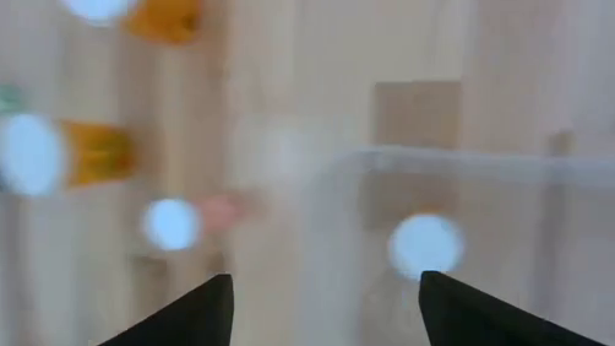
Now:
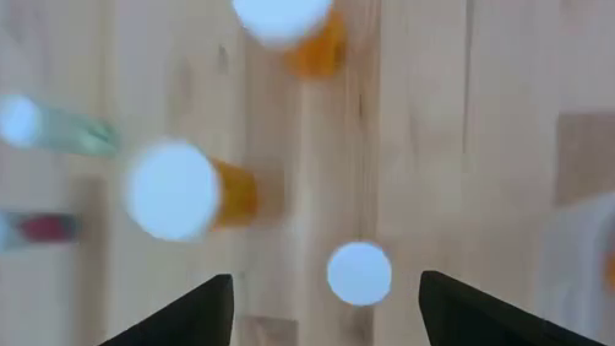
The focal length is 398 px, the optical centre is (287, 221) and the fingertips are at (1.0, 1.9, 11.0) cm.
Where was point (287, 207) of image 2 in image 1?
[159, 163]
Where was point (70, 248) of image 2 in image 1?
out of view
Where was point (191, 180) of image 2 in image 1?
[39, 146]
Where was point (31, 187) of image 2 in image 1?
out of view
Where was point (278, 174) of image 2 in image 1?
[150, 133]
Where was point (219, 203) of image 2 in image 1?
[75, 163]
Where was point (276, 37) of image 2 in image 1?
[99, 18]
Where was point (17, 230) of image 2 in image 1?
out of view
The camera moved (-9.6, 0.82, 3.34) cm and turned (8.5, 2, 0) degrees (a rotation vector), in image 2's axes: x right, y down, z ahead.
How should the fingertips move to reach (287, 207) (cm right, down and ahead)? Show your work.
In image 1: (159, 163)
Lens distortion: small
With the camera's turn undone = (159, 163) rotated by (-8.5, -2, 0) degrees = (145, 222)
Disparity in x = 145 − 287 = -142 px
Pixels from centre = 145 − 287 = -142 px
Depth = (focal length × move right − pixels from centre × move ahead) / disparity = (398 × (-9.6) − (-142) × 3.34) / (-142) = (-3820.8 − (-474.28)) / (-142) = -3346.52 / (-142) = 23.6 cm
Right of the camera = (x − centre x) × depth / focal length = (287 − 287) × 23.6 / 398 = 0.0 cm
Down from the camera = (y − centre y) × depth / focal length = (207 − 221) × 23.6 / 398 = -0.8 cm
From the fingertips = (right, down, depth) − fingertips = (0.0, -0.8, 23.6) − (1.0, 1.9, 11.0) = (-1.0, -2.7, 12.6) cm
Between the fingers? no
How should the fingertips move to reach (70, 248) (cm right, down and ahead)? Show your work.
In image 1: out of view, so can't triangulate
Estimated depth ≈ 27.4 cm
Right of the camera ≈ -15.1 cm
Down from the camera ≈ 1.9 cm
From the fingertips = (right, down, depth) − fingertips = (-15.1, 1.9, 27.4) − (1.0, 1.9, 11.0) = (-16.1, 0.0, 16.4) cm
Between the fingers? no
